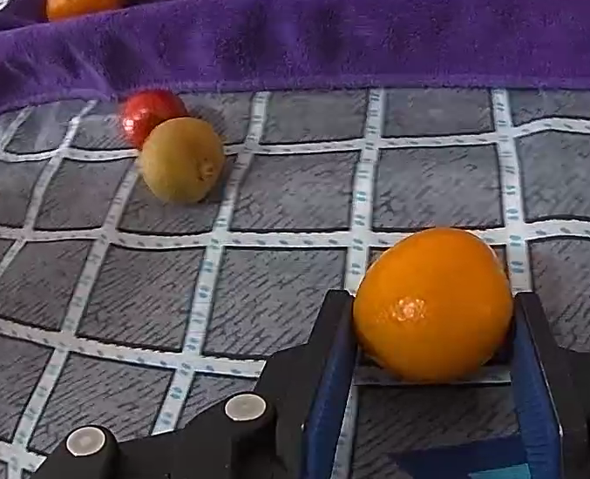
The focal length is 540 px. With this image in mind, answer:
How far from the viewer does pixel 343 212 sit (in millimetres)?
153

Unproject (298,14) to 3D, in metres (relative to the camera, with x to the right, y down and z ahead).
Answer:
(-0.001, -0.074, 0.167)

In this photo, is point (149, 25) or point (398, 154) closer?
point (398, 154)

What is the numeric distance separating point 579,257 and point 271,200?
0.293 ft

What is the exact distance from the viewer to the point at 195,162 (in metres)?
0.160

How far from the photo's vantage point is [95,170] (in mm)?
194

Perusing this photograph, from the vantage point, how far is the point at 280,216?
158mm

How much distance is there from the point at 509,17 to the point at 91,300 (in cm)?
15.7

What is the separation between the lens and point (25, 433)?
0.131 metres

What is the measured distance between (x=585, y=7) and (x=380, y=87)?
0.075 m

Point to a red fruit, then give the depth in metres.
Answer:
[150,114], 0.176 metres

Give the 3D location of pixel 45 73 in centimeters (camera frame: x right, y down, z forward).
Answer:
(-11.6, -6.8, 21.5)

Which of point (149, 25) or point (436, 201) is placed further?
point (149, 25)

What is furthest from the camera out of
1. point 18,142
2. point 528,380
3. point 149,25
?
point 18,142

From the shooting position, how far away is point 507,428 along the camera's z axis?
10.5 cm

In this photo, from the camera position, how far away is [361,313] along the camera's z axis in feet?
0.365

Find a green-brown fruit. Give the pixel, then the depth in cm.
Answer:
[180,159], 15.8 cm

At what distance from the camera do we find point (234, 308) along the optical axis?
144mm

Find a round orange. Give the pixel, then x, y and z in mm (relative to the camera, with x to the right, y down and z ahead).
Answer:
(436, 306), at (27, 13, 101)

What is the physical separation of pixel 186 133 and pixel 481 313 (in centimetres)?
10.3
